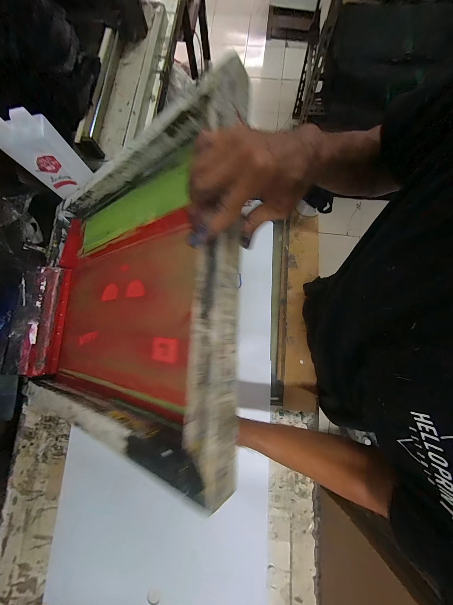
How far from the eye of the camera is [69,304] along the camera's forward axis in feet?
1.67

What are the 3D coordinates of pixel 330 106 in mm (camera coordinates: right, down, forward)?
(505, -956, 1062)

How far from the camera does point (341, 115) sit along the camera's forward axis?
1.07 meters

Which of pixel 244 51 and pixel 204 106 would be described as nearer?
pixel 204 106

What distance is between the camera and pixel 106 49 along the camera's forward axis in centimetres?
61.8

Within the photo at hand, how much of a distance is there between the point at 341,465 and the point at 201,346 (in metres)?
0.31

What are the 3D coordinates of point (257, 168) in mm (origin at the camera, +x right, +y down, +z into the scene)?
(27, -114, 185)

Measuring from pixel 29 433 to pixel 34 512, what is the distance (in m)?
0.17

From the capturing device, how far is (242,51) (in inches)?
71.79

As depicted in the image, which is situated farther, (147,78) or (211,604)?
(147,78)

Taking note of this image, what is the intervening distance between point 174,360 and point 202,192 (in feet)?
0.64

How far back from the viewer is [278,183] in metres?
0.20

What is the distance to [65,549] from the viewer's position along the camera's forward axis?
469 millimetres

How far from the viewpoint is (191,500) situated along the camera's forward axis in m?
0.19

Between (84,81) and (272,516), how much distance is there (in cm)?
113.3

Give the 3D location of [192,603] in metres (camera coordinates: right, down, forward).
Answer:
(-0.070, 0.623, 0.450)

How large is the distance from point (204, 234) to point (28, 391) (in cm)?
53.6

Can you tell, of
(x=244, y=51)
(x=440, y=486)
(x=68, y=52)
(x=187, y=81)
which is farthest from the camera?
(x=244, y=51)

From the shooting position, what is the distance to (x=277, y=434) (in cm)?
38.1

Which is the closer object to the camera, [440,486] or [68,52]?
[440,486]

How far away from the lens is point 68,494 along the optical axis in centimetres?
49.6

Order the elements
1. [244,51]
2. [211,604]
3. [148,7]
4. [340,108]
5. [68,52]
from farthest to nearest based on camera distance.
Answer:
[244,51], [340,108], [148,7], [68,52], [211,604]

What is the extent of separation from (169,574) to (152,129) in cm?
85.5
